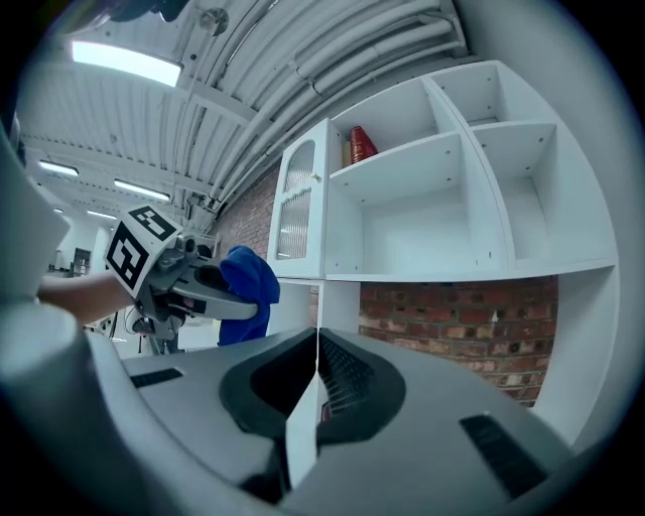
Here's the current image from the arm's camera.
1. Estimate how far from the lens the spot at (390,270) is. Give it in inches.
roughly 21.0 inches
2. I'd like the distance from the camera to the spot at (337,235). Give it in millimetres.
roughly 477 millimetres
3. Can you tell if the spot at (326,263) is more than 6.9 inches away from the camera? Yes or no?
yes
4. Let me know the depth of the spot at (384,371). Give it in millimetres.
roughly 56 millimetres
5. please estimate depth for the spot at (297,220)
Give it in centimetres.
roughly 52.2 centimetres
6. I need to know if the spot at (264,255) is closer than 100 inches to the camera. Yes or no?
yes
